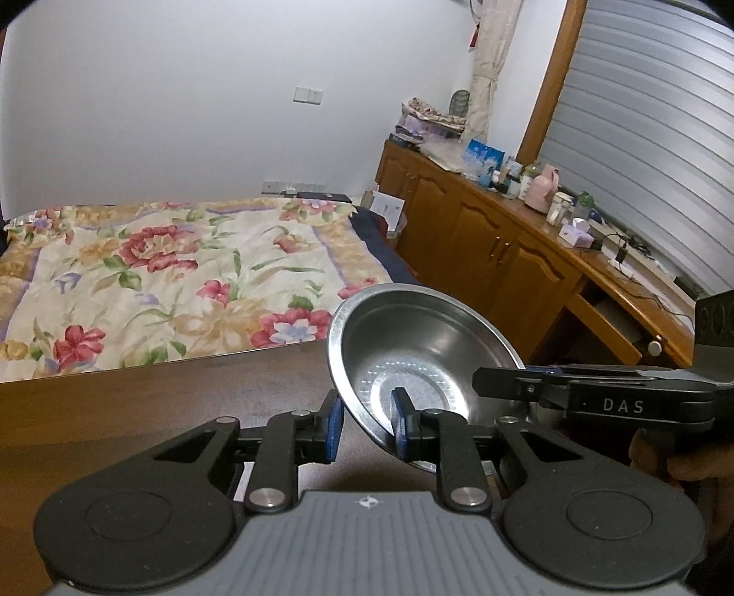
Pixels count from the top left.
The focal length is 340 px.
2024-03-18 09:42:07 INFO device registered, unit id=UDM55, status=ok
How far is the flowered cover located at column 175, row 275 located from pixel column 609, row 80?
roughly 201 cm
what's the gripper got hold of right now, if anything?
it's holding a shiny metal bowl by its rim.
Estimate the camera's range to the flowered cover located at column 175, row 275.
roughly 78 cm
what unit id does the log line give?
it's UDM55
How long would a straight line from the long wooden cabinet located at column 496, row 248 to the spot located at column 161, row 394 be?
roughly 138 cm
does the spot located at column 161, row 394 sit further than 10 cm away from the lens
(Y/N)
Y
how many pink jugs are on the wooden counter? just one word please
one
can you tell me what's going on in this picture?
a black gripper has a metal bowl tilted up over a brown wooden surface, with a floral-covered bed and a cluttered wooden cabinet by the window behind it.
